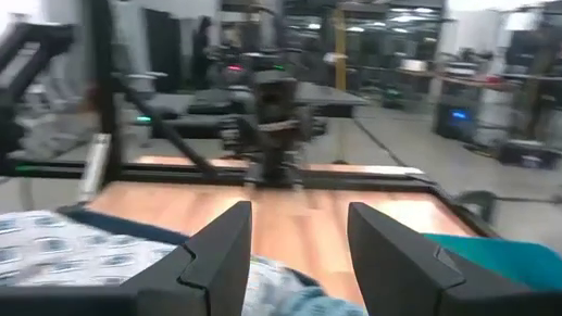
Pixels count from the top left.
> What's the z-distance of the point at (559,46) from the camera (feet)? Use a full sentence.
The camera is separated from the point at (559,46) by 12.4 ft.
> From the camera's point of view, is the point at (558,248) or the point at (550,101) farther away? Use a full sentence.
Of the point at (550,101) and the point at (558,248), the one with the larger depth is the point at (550,101).
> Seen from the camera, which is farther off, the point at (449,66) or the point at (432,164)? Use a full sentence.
Checking the point at (449,66) against the point at (432,164), the farther from the camera turns out to be the point at (449,66).
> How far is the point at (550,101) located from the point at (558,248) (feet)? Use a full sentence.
The actual distance between the point at (550,101) and the point at (558,248) is close to 7.1 ft.
